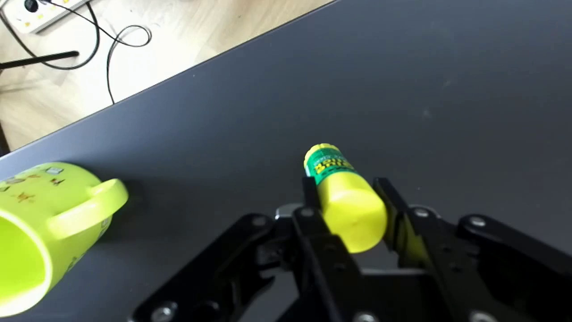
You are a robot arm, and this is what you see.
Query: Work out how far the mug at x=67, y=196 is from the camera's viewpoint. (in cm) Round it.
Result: 25 cm
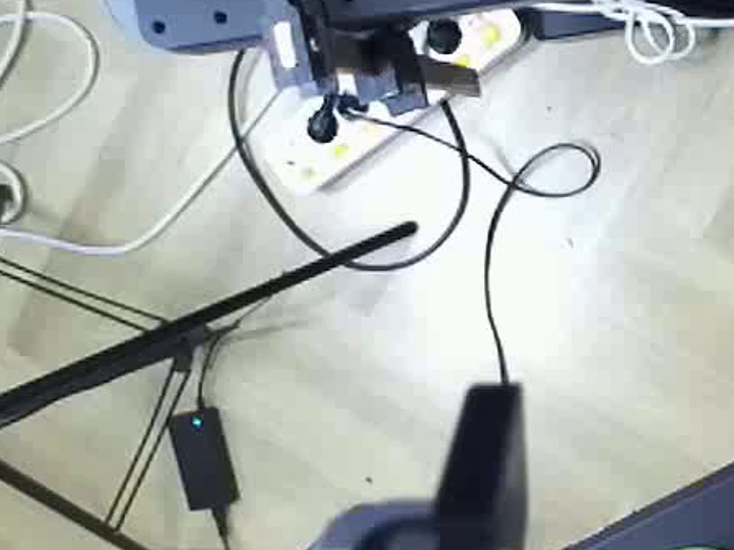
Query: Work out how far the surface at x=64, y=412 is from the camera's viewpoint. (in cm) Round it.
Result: 158 cm
